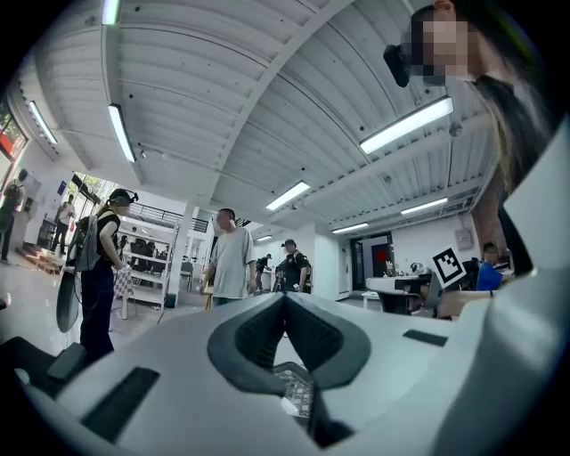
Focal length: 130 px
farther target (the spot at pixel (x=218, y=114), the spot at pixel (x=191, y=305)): the spot at pixel (x=191, y=305)
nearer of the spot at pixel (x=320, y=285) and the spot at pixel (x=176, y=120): the spot at pixel (x=176, y=120)
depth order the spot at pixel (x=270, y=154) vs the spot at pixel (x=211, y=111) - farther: the spot at pixel (x=270, y=154)
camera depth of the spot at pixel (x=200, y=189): 9.7 feet
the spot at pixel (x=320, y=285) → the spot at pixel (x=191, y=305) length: 12.0 feet
